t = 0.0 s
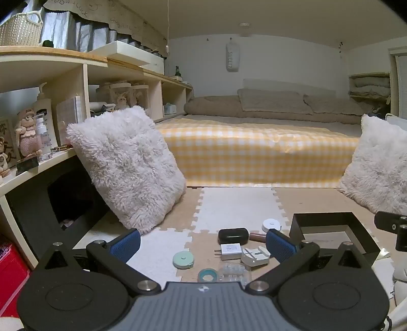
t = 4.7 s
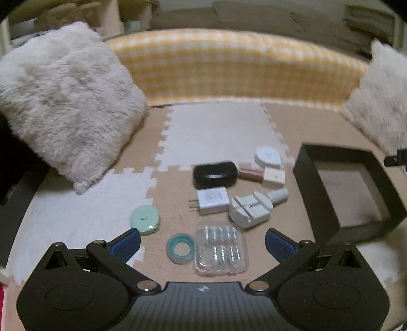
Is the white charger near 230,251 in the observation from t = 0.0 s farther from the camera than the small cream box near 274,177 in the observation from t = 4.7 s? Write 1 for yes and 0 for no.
1
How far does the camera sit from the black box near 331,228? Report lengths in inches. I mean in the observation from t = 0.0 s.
17.4 inches.
